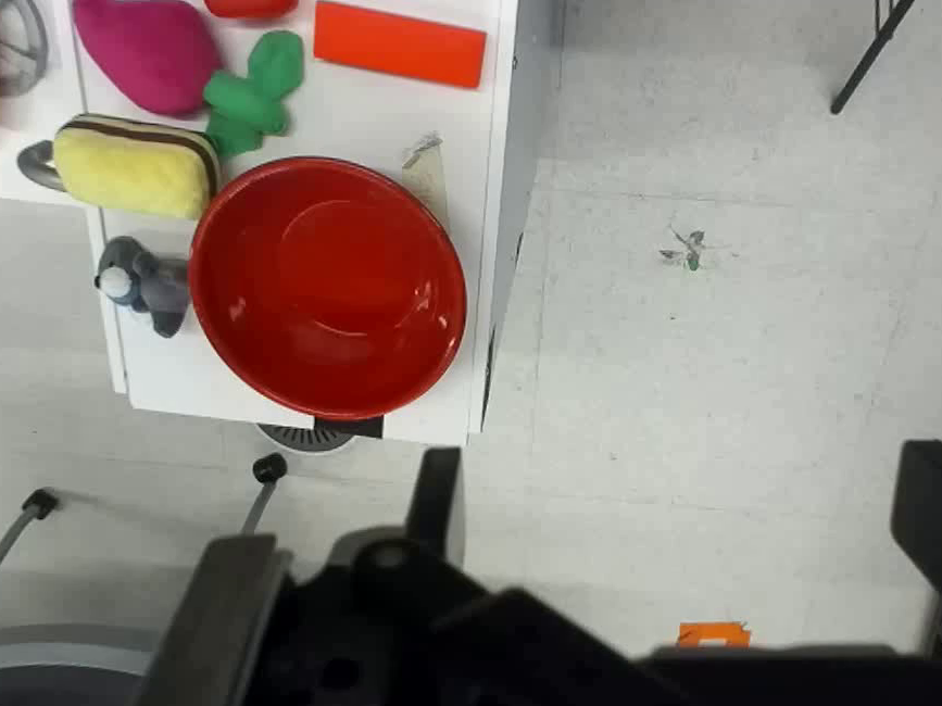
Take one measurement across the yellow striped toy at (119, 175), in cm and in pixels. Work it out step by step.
Physical size ≈ 5.0 cm
Edge pixels: (114, 209), (129, 120)
Apparent size = √((129 - 114)² + (209 - 120)²) = 90 px
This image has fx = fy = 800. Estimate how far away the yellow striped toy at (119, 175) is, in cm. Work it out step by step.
Distance from the camera = focal length × physical size / apparent size = 800 × 5.0 / 90 = 44.4 cm
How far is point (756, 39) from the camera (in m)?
1.159
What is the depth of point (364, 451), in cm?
154.6
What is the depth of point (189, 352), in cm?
53.1
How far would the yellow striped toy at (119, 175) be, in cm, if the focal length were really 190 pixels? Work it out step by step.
Distance from the camera = focal length × physical size / apparent size = 190 × 5.0 / 90 = 10.6 cm
